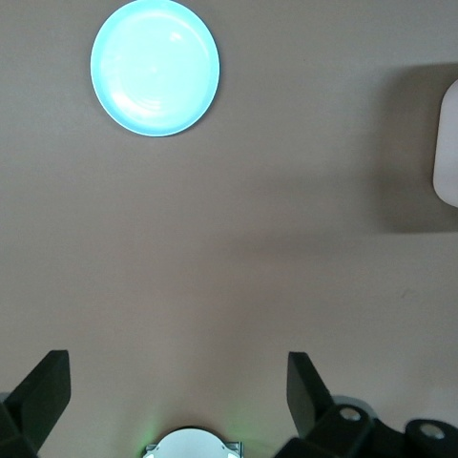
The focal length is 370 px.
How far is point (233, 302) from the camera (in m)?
0.640
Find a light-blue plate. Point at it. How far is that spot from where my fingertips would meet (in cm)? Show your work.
Where the fingertips would meet: pixel (178, 372), depth ≈ 16.4 cm
Light-blue plate: pixel (155, 61), depth ≈ 54.1 cm
Forward = object depth − fingertip depth = 54.1 − 16.4 = 37.7 cm
Right of the fingertips ≈ -5.8 cm
Down from the fingertips ≈ -31.4 cm
Straight-line distance = √(forward² + right² + down²) = √(37.7² + (-5.8)² + (-31.4)²) = 49.4 cm
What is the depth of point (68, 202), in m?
0.597
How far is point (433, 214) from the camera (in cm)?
59.9
